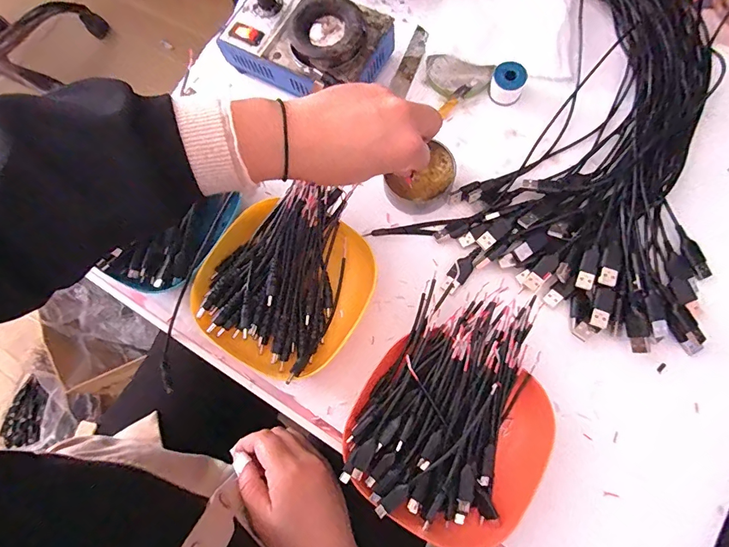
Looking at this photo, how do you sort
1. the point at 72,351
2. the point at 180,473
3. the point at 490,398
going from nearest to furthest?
the point at 490,398 → the point at 180,473 → the point at 72,351

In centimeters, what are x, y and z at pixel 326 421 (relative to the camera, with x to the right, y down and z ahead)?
(-3.1, 12.1, 34.4)

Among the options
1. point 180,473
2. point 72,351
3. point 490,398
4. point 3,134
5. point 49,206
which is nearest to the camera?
point 3,134

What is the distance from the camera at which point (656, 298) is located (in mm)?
327

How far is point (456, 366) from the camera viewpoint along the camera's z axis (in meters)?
0.306

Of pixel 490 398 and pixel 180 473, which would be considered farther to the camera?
pixel 180 473

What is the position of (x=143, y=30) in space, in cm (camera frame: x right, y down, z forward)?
(-67.3, -74.1, 127.9)

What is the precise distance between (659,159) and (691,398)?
19.7cm

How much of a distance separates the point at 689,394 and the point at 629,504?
9.6 cm

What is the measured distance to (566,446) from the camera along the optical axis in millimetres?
329

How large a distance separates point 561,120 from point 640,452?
287 mm

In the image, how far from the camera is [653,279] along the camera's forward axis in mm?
333

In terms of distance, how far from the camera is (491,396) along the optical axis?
30.2 centimetres

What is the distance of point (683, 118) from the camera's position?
367 millimetres

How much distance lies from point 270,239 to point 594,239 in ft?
0.875

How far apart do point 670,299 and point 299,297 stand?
0.294 meters

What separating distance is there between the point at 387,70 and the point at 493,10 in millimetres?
115

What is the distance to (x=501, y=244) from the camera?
35.6 centimetres

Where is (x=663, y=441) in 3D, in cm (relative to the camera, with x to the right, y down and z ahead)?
(22.8, 12.8, 32.0)

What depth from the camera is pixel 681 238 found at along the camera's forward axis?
348 millimetres

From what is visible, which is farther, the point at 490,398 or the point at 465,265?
the point at 465,265

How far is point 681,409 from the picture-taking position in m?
0.324

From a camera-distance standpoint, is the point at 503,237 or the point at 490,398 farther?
the point at 503,237
